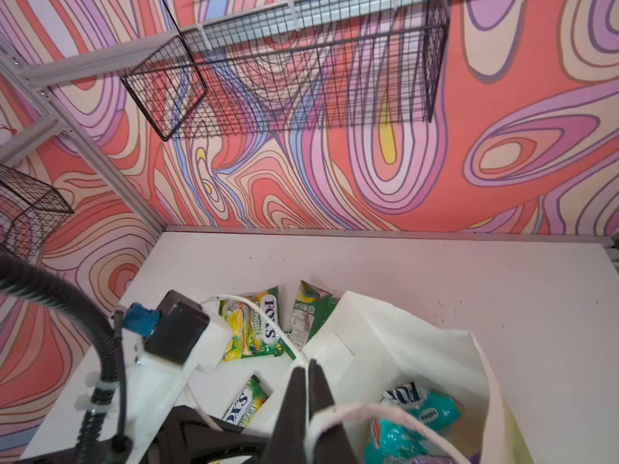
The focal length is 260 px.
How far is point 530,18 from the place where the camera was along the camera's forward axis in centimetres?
35.1

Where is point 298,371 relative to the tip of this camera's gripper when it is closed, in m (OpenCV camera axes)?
(0.000, -0.006, -0.008)

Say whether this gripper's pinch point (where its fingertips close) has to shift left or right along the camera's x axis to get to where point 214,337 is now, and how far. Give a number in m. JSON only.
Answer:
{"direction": "left", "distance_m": 0.058}

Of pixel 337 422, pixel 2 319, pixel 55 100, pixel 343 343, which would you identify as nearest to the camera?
pixel 337 422

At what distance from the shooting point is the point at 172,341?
154mm

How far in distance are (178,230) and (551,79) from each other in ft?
3.090

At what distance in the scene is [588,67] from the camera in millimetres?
373

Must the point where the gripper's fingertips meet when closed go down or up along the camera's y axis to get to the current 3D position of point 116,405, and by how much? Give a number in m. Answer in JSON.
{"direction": "down", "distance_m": 0.045}

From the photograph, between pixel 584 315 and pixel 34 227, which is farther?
pixel 34 227

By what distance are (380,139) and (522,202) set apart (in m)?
0.319

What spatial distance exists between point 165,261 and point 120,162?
289 millimetres

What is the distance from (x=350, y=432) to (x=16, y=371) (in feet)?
2.492

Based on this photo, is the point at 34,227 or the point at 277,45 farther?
the point at 34,227

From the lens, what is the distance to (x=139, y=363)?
14.6cm

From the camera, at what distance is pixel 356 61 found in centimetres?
42.7

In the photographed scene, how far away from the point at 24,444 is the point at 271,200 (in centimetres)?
76.9

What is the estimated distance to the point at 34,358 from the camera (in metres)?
0.585

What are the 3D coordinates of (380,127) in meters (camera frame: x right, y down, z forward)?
(0.133, -0.187, 0.499)

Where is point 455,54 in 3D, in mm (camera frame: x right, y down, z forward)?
(218, -250, 394)

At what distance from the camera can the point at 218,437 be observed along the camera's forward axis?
0.592ft

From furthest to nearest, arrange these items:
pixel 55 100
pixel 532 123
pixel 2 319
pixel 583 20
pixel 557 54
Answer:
pixel 55 100 → pixel 2 319 → pixel 532 123 → pixel 557 54 → pixel 583 20

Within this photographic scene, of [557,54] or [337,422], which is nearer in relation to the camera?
[337,422]

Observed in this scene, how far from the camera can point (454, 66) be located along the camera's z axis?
405 mm

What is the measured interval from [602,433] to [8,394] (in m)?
1.077

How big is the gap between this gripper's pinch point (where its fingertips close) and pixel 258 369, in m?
0.474

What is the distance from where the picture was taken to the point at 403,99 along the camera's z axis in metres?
0.455

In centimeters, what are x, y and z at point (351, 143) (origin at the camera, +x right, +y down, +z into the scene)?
(8.4, -17.1, 53.5)
